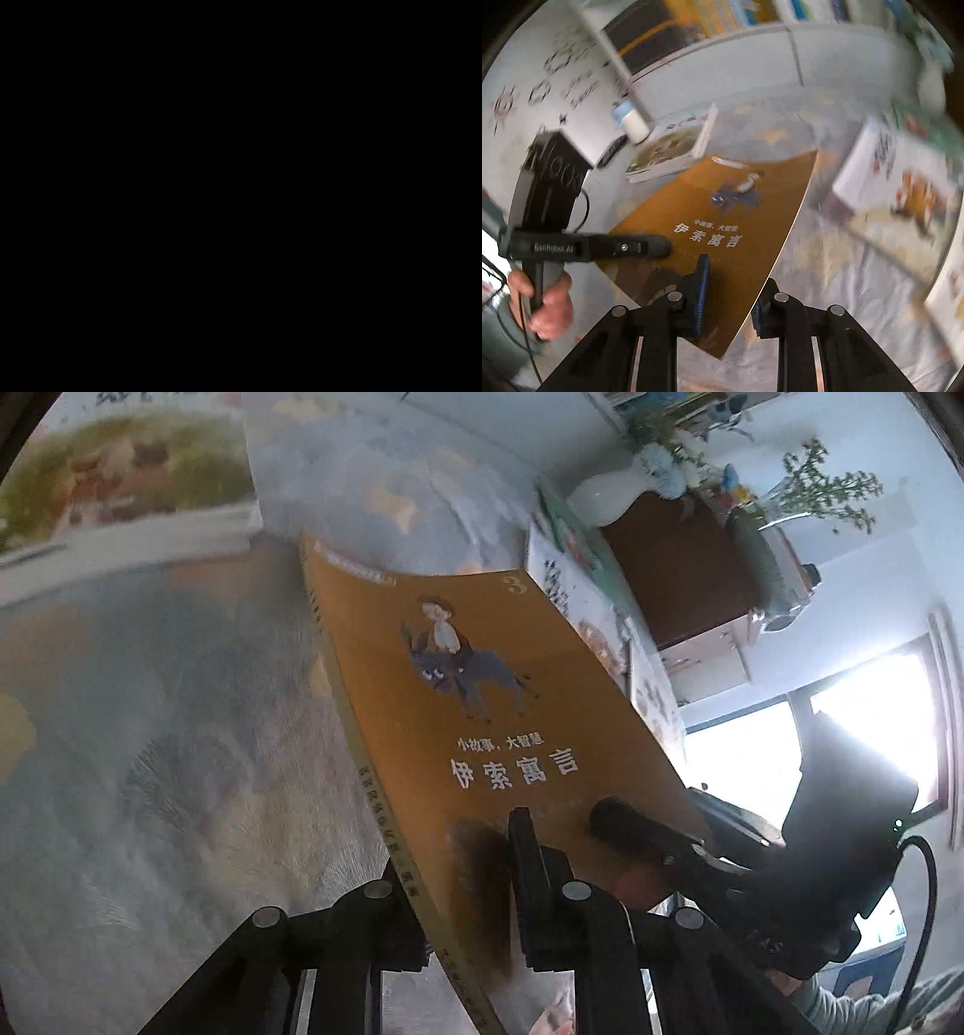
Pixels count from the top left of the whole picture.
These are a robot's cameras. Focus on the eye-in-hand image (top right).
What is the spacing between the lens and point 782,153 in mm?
240

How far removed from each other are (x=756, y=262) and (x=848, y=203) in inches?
4.88

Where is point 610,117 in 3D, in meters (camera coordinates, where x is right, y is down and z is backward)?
(-1.083, -0.887, -1.348)

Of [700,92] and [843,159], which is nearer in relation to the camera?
[843,159]

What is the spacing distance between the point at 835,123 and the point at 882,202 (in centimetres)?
16.4

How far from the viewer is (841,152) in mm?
204

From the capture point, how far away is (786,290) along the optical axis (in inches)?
5.93

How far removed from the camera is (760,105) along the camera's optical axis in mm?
344

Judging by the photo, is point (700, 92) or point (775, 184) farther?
point (700, 92)

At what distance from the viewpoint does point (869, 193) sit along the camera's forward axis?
0.15 metres

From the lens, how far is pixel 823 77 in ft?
1.09

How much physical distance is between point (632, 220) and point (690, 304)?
12.7 centimetres

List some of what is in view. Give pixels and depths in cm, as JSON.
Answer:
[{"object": "white bottle", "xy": [632, 120], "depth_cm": 42.5}]

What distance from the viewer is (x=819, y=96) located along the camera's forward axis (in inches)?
11.94

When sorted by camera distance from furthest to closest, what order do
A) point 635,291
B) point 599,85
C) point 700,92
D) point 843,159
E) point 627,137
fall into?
point 599,85
point 627,137
point 700,92
point 843,159
point 635,291

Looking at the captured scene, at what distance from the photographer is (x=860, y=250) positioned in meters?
0.14

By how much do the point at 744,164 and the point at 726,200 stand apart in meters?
0.07

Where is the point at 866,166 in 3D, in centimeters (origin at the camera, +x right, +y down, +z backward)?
(16.8, -5.2, -16.8)
